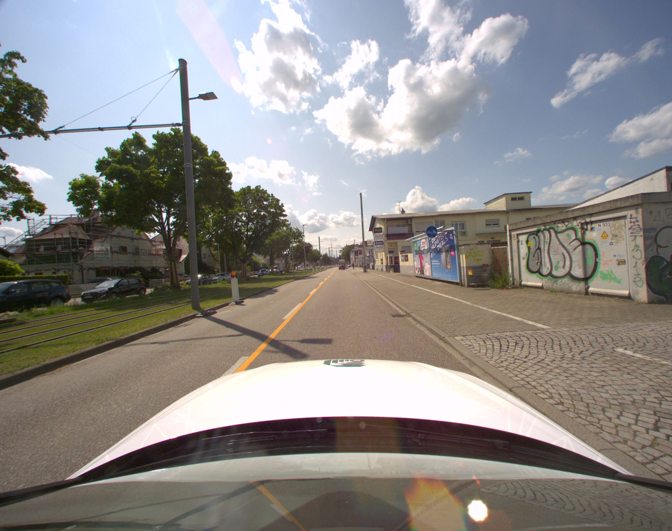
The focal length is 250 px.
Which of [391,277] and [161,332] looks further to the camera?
[391,277]

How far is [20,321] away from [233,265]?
4609 centimetres

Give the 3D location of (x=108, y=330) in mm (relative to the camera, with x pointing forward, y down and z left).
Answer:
(7130, 1857, 6584)

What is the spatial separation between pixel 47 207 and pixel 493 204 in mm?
46455

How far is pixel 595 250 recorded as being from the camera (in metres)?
7.39

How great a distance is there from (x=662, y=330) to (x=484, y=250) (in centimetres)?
824

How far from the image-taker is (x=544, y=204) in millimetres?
39710

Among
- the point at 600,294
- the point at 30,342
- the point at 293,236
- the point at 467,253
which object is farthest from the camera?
the point at 293,236

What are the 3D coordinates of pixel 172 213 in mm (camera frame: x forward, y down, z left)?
(24646, -4899, 16475)

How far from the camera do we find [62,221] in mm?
34002

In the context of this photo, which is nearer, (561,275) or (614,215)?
(614,215)

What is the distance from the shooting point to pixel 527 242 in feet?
32.9

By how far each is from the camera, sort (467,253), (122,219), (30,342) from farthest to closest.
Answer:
(122,219) → (467,253) → (30,342)

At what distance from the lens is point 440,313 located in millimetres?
7018

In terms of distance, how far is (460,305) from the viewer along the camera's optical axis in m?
7.92

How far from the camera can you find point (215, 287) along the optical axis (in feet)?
80.4

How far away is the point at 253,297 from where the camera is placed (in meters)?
13.8

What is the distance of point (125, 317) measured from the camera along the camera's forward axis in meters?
9.42

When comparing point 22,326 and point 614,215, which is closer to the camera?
point 614,215

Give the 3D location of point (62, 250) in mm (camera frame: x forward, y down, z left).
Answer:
(26888, -1435, 29756)

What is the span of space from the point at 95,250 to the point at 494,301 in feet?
128

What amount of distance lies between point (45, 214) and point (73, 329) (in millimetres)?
9039

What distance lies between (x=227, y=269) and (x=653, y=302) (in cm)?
5619
